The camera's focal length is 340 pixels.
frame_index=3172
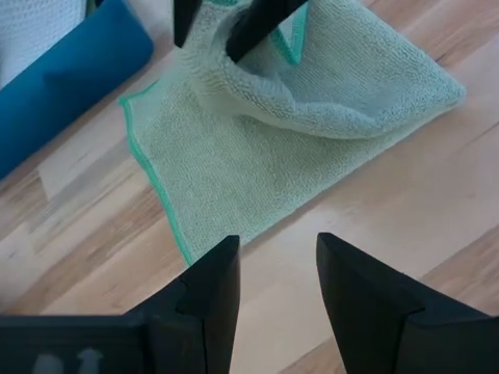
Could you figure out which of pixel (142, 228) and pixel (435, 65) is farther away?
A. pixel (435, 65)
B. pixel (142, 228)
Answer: B
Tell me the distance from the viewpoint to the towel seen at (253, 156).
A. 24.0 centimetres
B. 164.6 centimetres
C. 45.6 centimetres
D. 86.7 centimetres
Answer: A
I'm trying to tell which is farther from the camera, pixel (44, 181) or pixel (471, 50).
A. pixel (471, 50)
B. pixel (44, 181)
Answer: B
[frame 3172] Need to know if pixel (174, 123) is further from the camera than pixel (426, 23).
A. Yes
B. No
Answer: A
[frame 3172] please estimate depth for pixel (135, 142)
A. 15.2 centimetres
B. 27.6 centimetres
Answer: B
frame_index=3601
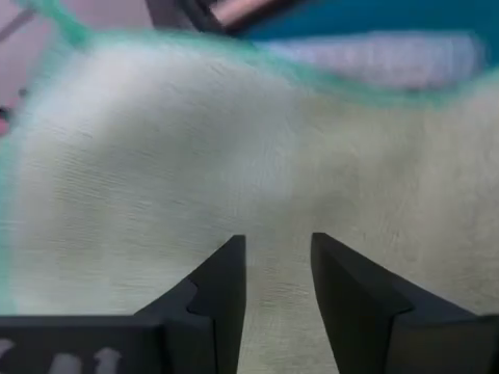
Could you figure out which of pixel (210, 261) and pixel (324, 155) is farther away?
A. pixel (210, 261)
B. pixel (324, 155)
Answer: B
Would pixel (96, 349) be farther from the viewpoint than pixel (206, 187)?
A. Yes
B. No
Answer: B
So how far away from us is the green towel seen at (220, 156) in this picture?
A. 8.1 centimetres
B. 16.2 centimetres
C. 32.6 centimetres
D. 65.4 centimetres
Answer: B
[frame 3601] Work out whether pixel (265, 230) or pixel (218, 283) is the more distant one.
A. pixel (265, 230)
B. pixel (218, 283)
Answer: A
